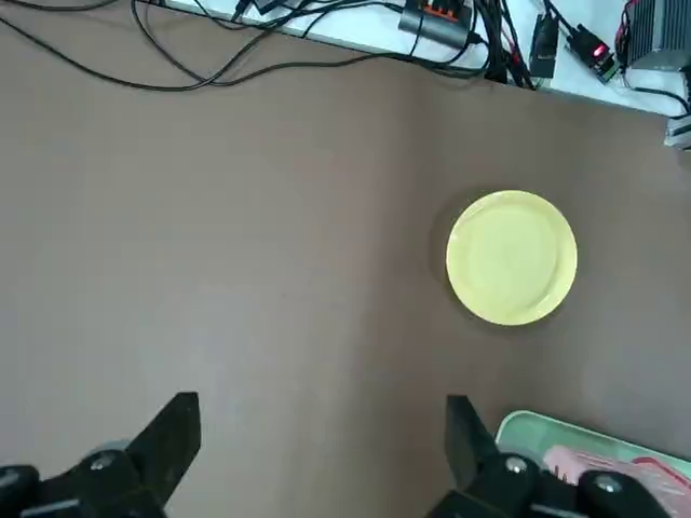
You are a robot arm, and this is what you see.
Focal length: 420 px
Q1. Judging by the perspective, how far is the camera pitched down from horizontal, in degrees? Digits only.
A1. 87

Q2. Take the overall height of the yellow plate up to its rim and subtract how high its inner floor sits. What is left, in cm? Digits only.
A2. 1.3

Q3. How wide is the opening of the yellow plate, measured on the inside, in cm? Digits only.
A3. 17.2

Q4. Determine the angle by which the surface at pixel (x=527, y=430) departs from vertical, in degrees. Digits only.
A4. 89

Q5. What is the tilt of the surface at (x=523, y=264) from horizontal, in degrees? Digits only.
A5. 1

